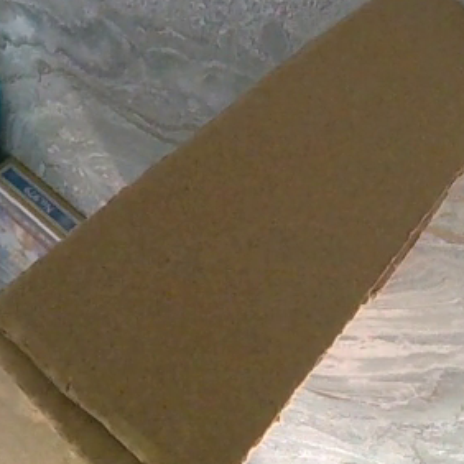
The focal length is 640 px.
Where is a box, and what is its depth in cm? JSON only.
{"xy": [143, 354], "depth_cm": 9.4}
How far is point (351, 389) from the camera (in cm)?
30.1
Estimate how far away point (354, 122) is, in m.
0.126
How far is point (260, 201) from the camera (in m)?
0.111
